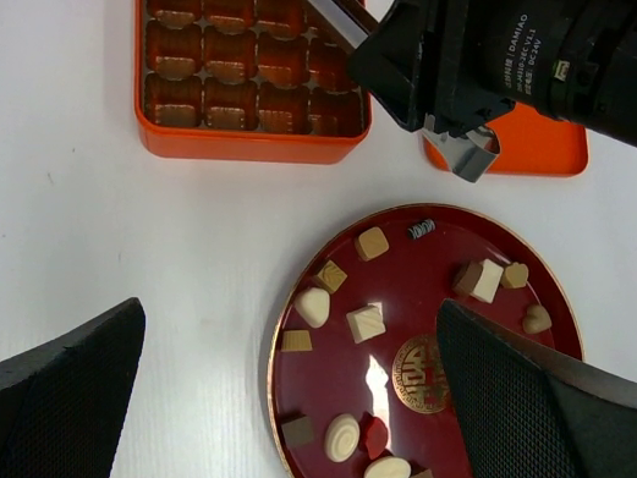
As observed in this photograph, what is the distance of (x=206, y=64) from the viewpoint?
0.41 metres

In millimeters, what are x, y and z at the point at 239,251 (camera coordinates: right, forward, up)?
(-67, 402, -10)

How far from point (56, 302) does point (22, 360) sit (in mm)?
298

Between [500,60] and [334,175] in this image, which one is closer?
[500,60]

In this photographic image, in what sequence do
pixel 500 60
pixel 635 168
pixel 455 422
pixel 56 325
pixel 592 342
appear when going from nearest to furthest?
pixel 500 60, pixel 56 325, pixel 455 422, pixel 592 342, pixel 635 168

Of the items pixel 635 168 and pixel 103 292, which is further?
pixel 635 168

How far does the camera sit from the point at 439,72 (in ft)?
0.72

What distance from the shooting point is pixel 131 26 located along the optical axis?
0.41 m

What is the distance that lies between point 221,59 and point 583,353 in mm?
425

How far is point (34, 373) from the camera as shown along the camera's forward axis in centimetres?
8.6

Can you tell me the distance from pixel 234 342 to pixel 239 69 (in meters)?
0.24

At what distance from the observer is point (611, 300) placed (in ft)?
1.66

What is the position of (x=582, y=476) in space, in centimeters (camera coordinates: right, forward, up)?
(4.2, 7.6, -3.8)

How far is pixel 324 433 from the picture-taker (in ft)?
1.29

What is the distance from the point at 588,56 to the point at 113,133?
34.0 cm

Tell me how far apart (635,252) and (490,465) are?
0.51 meters

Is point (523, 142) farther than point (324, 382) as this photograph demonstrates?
Yes

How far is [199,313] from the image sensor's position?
385 mm

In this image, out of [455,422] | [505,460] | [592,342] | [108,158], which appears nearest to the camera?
[505,460]

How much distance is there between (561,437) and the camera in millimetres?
82

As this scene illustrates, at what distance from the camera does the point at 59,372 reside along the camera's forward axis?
3.65 inches

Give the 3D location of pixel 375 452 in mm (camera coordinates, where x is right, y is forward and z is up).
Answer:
(47, 392, -177)

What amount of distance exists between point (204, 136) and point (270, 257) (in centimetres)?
11.5
